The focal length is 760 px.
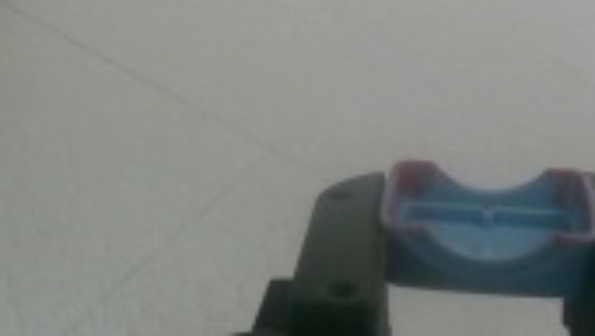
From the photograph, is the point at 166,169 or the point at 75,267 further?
the point at 166,169

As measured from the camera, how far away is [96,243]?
0.173 m

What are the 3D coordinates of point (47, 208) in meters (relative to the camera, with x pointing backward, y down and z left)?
(-0.180, 0.009, 0.055)

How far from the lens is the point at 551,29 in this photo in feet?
0.793

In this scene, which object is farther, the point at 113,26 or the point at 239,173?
the point at 113,26

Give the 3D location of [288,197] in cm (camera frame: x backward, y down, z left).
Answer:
(-18.4, 0.7, 0.1)

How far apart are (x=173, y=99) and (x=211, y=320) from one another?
0.070m

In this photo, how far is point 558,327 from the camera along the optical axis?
16.0 centimetres

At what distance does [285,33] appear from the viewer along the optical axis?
23.1 cm

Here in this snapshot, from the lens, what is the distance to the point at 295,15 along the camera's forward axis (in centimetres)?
23.8

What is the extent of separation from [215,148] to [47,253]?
0.047m

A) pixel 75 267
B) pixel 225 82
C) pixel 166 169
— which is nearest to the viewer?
pixel 75 267

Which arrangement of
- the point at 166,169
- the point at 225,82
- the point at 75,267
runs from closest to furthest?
1. the point at 75,267
2. the point at 166,169
3. the point at 225,82

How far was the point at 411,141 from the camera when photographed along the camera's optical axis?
20.0 cm

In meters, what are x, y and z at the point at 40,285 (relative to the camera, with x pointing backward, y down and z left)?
(-0.165, 0.024, 0.052)

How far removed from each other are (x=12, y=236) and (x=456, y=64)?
0.128 meters

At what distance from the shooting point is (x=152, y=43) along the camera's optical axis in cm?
22.4

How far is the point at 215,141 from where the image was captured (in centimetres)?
19.7

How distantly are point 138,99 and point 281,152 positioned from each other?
0.041m

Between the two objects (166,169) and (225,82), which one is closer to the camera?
(166,169)

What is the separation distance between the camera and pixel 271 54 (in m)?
0.224

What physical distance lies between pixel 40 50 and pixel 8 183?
50mm
